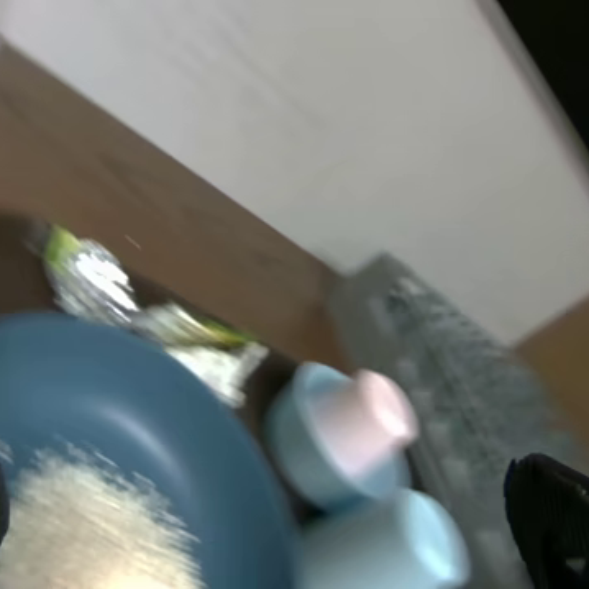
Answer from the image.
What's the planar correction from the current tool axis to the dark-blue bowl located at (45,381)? Go 0.107 meters left and 0.088 meters down.
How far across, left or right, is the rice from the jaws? About 0.073 meters left, I think.
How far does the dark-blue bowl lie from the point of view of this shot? Roughly 0.273 meters.
